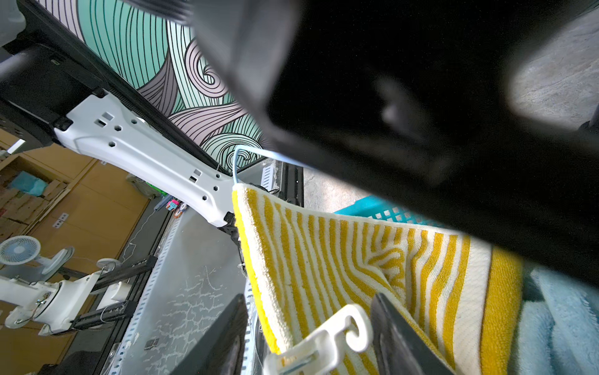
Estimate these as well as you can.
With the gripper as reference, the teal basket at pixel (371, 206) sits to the right.
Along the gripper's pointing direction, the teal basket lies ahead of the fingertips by 0.161 metres.
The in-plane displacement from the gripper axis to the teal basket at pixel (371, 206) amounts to 0.080 metres to the right and 0.050 metres down.
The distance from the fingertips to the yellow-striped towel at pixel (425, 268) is 0.169 metres.
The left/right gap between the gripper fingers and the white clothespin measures 0.005 metres to the right.
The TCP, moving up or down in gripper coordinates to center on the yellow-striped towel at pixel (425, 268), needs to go 0.076 metres down.
